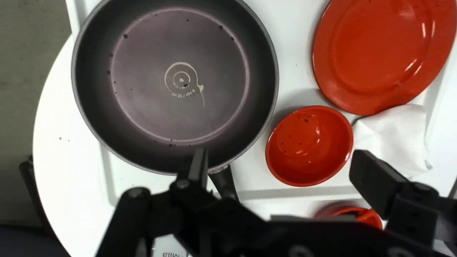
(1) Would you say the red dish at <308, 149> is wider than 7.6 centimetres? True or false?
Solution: true
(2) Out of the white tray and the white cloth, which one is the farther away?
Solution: the white cloth
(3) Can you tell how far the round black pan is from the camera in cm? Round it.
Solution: about 46 centimetres
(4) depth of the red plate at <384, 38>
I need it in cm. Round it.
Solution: about 47 centimetres
